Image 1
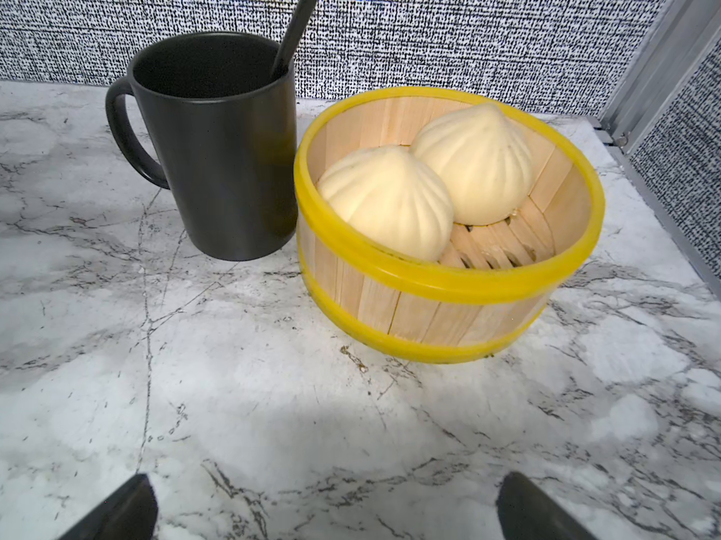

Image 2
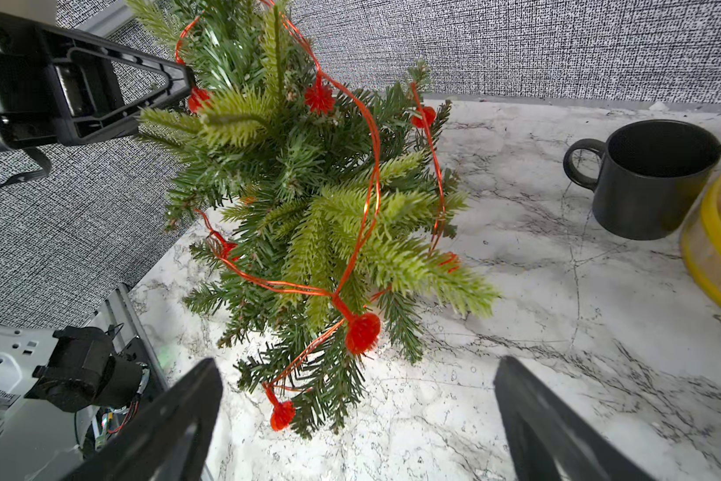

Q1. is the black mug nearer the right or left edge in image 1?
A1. left

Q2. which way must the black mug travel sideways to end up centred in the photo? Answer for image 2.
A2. left

